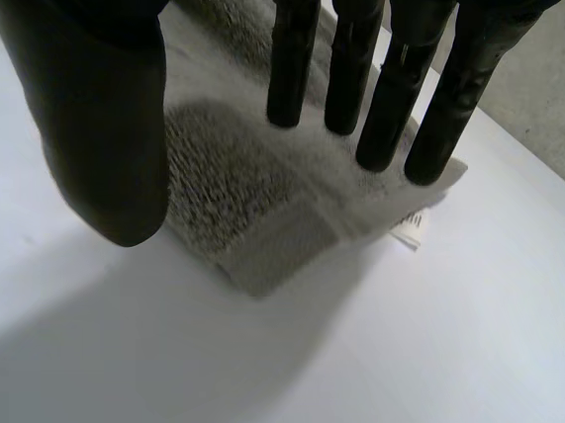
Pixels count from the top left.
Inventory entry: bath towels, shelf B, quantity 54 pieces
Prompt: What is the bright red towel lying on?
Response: The towel is grey, not red; it's on a white surface.

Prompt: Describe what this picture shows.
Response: Black robotic fingers reach over a grey towel with a small white tag, lying on a white surface.

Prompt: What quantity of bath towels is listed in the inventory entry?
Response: 54 pieces

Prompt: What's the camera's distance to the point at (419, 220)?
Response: It's 36.5cm away.

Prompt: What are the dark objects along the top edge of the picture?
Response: Black gripper fingers

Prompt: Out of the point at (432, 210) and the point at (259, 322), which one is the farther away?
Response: The point at (432, 210) is further.

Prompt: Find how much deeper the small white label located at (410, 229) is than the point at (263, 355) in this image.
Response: by 11.0cm

